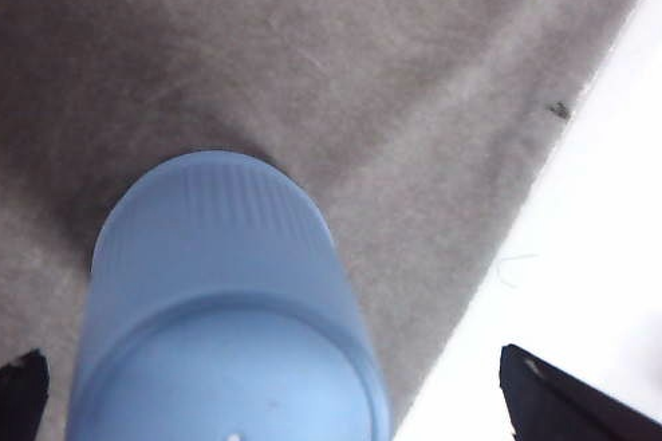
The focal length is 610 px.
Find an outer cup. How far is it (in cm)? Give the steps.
Pixel: (231, 416)
Opposite edges: (81, 345), (369, 345)
Span in pixels = 369 - 81 = 288 px
Actual span ≈ 5.2 cm
Distance from the camera = focal length * actual span / span in pixels = 610 * 5.2 / 288 = 11.0 cm
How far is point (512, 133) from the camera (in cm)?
23.7
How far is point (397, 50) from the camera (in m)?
0.226
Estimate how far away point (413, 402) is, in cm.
25.2
